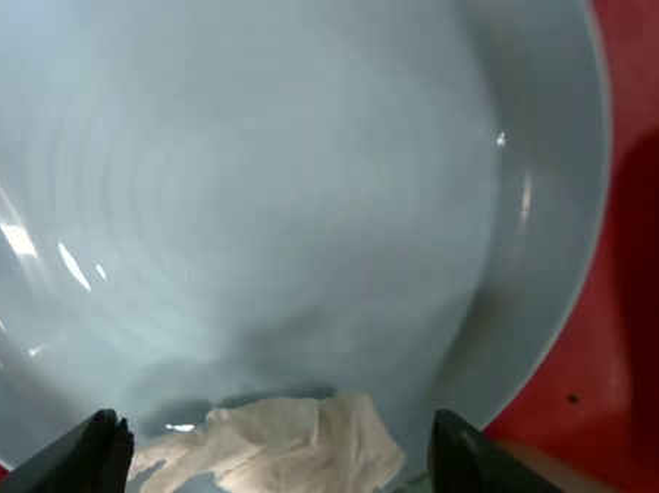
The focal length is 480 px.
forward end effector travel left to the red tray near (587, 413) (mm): 57
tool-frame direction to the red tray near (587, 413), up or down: down
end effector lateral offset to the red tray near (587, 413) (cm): right by 11.0
